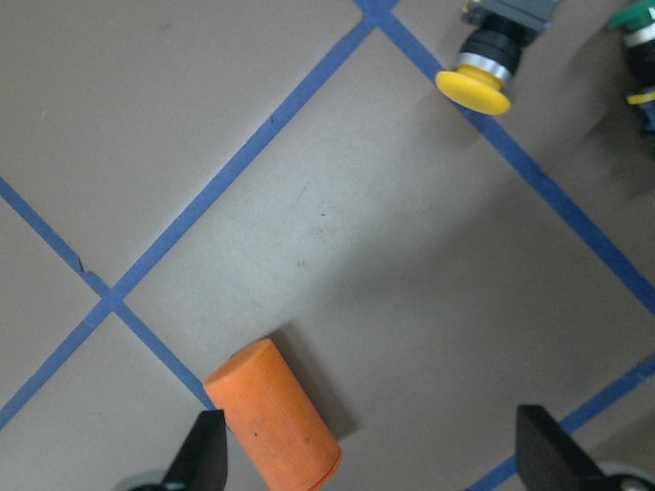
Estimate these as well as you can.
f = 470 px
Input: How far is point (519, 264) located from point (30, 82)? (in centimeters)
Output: approx 30.6 centimeters
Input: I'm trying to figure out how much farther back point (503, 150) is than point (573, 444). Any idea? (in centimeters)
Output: 13.4 centimeters, approximately.
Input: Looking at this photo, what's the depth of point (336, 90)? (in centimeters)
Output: Point (336, 90) sits about 26.0 centimeters away.
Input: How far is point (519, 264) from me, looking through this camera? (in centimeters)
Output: It's 26.2 centimeters away.
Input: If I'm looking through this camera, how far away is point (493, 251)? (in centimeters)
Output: I'd say 26.3 centimeters.
